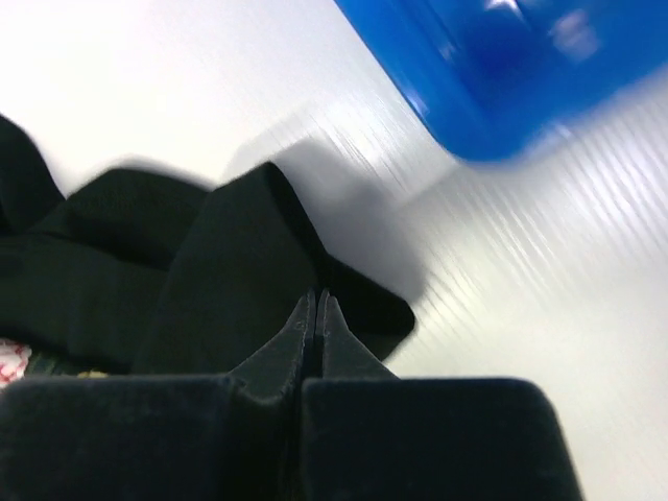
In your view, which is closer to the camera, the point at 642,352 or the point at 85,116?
the point at 642,352

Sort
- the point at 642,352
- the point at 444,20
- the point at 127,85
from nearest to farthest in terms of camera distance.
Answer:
the point at 444,20, the point at 642,352, the point at 127,85

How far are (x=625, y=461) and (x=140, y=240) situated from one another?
0.278m

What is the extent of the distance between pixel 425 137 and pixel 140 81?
142mm

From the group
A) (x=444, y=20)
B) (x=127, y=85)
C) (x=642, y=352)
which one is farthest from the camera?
(x=127, y=85)

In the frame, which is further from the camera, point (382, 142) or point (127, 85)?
point (127, 85)

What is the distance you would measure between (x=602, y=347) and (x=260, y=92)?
0.189 meters

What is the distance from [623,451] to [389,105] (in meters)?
0.197

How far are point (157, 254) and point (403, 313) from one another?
0.473ft

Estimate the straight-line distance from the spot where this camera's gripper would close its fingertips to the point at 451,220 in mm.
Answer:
71

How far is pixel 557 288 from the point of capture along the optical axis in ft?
0.574

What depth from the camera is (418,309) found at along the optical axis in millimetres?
201

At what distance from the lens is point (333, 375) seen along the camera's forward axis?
0.262ft

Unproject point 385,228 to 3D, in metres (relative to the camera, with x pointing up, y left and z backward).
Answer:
(0.011, -0.022, -0.189)

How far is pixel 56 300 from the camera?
27.7cm

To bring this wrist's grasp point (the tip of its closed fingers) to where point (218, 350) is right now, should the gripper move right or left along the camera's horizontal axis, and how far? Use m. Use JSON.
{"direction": "left", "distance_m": 0.062}

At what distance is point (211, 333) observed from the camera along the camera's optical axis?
9.13 inches

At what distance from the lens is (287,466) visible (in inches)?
2.38

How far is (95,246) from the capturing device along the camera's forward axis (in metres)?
0.244

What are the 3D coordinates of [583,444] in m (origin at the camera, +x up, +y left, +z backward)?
(-0.095, -0.123, -0.201)

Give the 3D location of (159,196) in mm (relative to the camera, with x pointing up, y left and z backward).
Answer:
(30, 95, -218)

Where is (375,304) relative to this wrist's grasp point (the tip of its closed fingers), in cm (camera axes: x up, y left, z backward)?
(-0.5, -2.5, -5.0)

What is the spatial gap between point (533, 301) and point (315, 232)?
10.4cm

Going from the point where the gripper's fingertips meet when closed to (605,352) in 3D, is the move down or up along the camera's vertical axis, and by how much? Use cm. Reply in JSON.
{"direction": "down", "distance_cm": 2.4}

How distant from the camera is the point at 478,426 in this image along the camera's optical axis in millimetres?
32

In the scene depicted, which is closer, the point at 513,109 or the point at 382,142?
the point at 513,109

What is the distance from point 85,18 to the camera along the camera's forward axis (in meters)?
0.196
